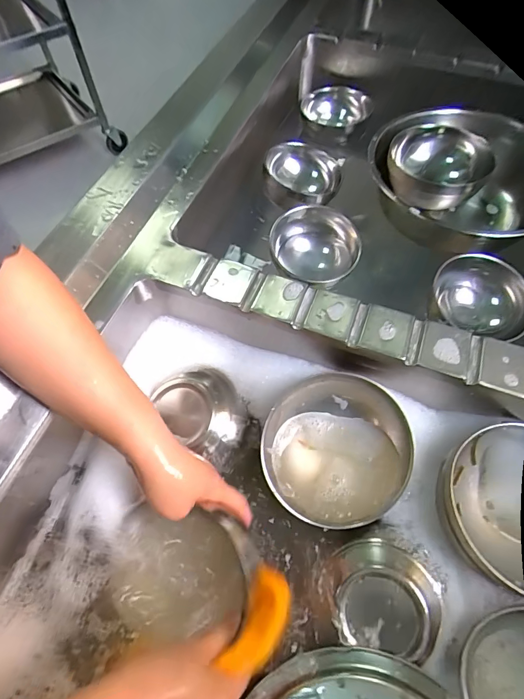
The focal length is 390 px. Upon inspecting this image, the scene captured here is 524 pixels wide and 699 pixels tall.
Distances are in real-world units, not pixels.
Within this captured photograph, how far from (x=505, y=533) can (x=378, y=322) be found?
241 mm

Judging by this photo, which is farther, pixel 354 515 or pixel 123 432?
pixel 354 515

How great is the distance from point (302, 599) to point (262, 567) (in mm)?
45

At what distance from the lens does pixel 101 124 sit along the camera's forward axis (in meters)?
1.513

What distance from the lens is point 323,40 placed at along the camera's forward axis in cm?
64.5

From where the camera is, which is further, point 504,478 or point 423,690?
point 504,478

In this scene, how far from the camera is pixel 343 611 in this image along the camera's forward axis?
13.59 inches

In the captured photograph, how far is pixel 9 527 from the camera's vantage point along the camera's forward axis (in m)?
0.388

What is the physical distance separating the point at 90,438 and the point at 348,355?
287mm

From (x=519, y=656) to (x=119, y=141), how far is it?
1.763 m

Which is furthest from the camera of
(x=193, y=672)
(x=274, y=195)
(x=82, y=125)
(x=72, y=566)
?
(x=82, y=125)

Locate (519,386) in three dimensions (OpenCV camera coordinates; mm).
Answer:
(227, 32, 346)

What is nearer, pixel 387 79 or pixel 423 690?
pixel 423 690

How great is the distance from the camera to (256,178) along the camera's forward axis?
556 mm

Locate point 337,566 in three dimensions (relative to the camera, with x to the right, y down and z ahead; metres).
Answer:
(0.071, 0.204, 0.369)

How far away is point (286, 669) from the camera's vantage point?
0.337m

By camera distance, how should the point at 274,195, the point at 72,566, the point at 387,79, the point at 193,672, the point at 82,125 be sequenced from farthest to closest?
the point at 82,125 > the point at 387,79 > the point at 274,195 > the point at 72,566 > the point at 193,672

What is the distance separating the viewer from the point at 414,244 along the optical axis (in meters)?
0.560

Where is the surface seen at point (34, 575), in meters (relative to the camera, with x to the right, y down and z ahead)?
(-0.216, 0.214, 0.372)

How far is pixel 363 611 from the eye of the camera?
34.7 centimetres

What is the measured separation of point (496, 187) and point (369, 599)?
0.568m

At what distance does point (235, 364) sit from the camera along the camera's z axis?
1.487 feet

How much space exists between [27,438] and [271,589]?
0.257 meters
